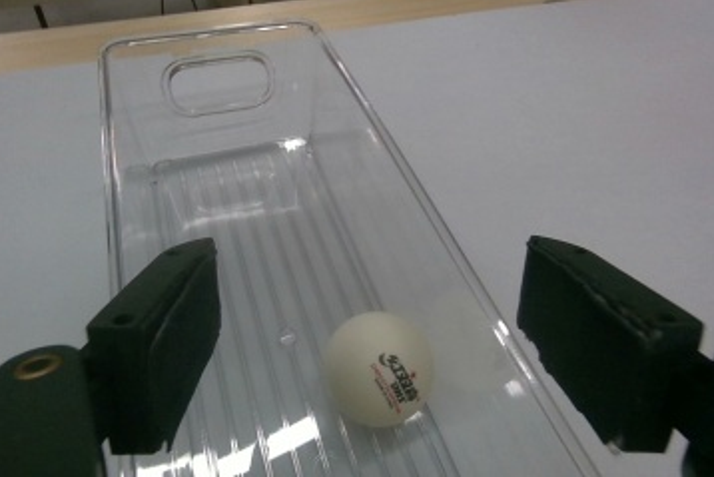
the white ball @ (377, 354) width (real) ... 3.7 centimetres
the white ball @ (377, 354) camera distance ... 14.4 centimetres
